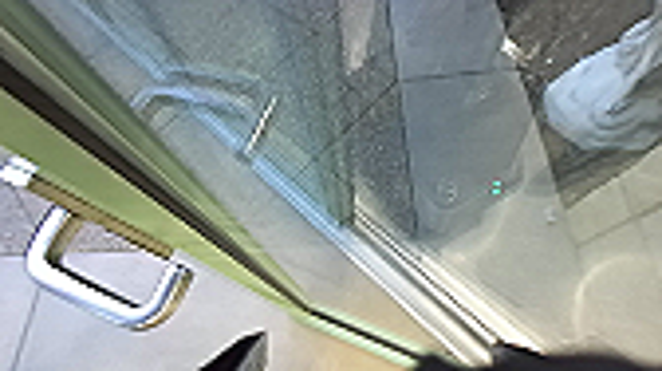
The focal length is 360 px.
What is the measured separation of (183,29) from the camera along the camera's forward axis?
0.233 metres

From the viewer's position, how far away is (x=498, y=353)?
9.6 centimetres

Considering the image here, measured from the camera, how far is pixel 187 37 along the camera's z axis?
0.239 meters

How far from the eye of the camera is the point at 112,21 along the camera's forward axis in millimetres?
204

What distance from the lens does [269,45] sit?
26.1cm

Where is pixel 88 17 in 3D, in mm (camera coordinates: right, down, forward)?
(-127, -88, 187)

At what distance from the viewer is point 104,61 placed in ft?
0.691

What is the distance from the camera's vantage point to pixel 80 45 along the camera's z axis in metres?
0.194

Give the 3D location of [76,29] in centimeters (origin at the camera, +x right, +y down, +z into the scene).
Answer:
(-13.2, -8.1, 18.6)

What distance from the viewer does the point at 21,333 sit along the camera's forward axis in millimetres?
1361

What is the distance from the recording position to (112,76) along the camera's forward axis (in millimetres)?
218

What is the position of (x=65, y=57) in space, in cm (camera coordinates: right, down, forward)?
(-13.6, -6.6, 18.2)
